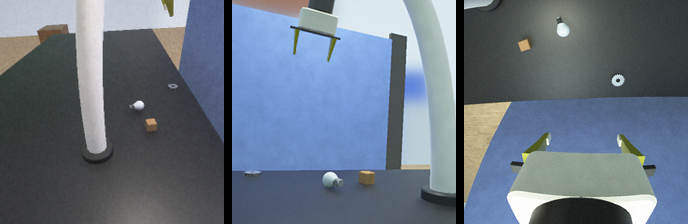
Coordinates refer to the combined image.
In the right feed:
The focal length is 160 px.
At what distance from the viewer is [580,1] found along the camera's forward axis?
1.065ft

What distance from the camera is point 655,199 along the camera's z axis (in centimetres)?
7.1

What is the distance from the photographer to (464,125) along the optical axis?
1486 millimetres

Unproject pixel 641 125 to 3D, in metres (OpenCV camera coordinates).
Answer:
(0.372, 0.076, 0.840)

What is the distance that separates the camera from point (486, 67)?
43.3 cm

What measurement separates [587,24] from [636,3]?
14.5 cm

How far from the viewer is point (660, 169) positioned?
602mm

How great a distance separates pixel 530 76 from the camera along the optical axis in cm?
45.8

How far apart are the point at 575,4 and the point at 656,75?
1.059 feet

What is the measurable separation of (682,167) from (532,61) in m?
0.768

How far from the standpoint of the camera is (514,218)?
1.538 ft

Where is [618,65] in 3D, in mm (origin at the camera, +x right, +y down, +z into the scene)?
(123, -136, 433)

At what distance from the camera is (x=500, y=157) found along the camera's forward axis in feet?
2.322

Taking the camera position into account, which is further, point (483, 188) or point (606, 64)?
point (483, 188)

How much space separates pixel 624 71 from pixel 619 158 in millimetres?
393

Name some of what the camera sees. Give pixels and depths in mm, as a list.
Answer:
- block (525,44): 370 mm
- bulb (562,28): 343 mm
- gear (616,77): 448 mm
